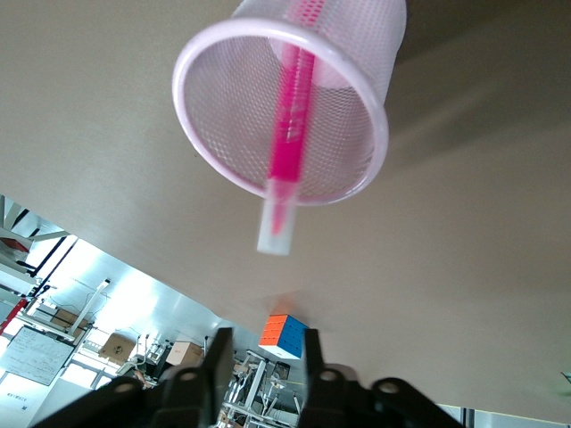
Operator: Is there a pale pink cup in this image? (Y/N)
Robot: Y.
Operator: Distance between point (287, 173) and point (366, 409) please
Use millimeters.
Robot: Best guess: 88 mm.
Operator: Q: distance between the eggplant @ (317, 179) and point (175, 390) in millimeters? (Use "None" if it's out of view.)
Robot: None
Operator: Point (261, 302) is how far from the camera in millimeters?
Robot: Roughly 619 mm.
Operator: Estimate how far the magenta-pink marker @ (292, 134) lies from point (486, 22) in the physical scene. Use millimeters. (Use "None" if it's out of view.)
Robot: 118 mm or so.
